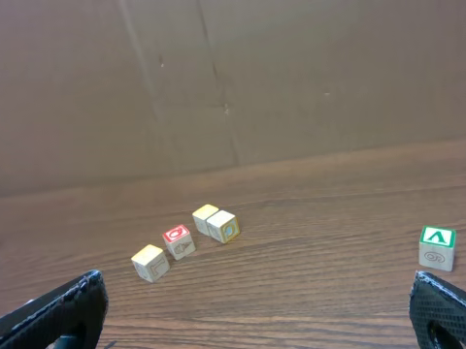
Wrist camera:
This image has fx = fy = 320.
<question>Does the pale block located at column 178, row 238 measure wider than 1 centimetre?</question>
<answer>yes</answer>
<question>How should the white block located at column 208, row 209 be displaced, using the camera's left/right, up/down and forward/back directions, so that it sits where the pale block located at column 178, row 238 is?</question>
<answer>left by 3.2 centimetres / down by 3.2 centimetres / back by 4.9 centimetres</answer>
